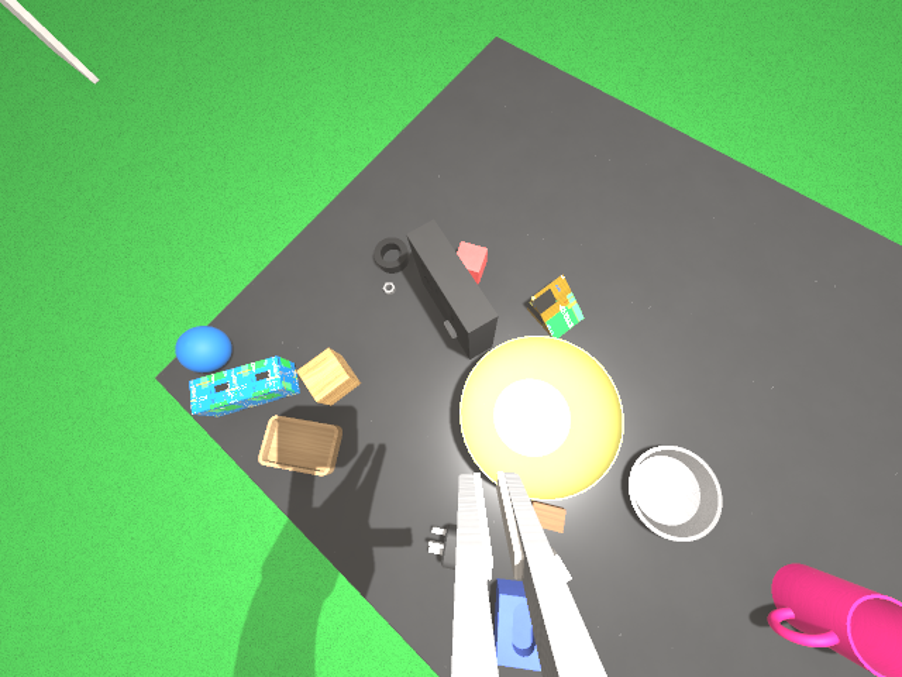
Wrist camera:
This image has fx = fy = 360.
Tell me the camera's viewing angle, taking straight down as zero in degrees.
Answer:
16 deg
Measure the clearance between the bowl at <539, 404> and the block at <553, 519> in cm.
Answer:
3 cm
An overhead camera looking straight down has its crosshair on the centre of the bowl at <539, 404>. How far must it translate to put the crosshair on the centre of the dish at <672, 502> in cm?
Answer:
19 cm
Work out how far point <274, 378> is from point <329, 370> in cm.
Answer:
7 cm
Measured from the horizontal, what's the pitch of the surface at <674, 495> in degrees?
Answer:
0 deg
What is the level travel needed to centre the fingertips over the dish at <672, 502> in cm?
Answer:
24 cm
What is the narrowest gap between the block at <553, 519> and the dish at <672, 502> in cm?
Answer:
8 cm
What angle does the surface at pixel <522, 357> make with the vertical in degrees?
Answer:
38 deg
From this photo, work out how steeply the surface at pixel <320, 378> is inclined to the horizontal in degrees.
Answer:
0 deg
